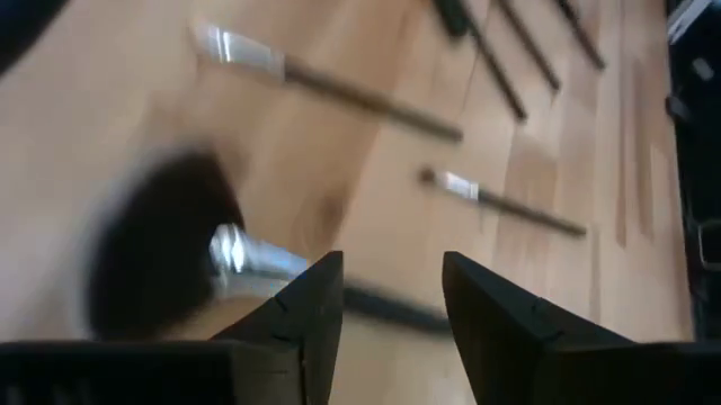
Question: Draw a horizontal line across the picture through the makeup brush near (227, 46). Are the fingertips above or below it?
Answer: below

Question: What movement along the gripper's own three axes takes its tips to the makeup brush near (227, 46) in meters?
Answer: left by 0.065 / up by 0.066 / forward by 0.061

